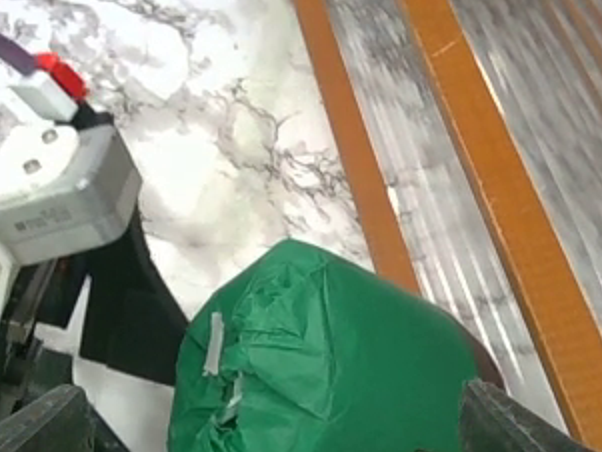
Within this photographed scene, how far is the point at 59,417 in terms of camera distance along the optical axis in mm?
129

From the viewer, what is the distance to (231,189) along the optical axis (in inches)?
20.36

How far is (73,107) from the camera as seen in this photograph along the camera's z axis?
27.4 cm

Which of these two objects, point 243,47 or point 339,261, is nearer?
point 339,261

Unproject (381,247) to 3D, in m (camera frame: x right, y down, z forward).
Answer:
(0.045, 0.012, 0.444)

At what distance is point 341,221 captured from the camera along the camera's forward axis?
0.49 m

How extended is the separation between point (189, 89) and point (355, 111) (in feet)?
0.45

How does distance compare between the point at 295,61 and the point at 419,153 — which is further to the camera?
the point at 295,61

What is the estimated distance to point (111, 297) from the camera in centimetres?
36.4

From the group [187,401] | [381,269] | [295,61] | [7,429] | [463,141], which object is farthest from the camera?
[295,61]

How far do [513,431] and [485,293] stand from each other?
337 mm

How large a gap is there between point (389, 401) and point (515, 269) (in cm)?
6.7

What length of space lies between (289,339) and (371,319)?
35 millimetres

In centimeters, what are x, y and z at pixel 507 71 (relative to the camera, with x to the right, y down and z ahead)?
(13.4, -10.0, 51.9)

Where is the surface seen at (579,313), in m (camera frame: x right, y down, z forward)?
(0.093, 0.029, 0.260)

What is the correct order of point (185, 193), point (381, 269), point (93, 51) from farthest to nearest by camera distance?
1. point (93, 51)
2. point (185, 193)
3. point (381, 269)

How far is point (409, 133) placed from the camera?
510 millimetres

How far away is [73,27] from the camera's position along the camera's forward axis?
0.64 meters

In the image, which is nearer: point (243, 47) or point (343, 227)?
point (343, 227)

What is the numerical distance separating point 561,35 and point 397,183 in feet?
0.50

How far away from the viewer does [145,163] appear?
21.45 inches

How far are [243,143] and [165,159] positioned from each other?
0.182 feet

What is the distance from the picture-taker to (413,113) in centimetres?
51.8
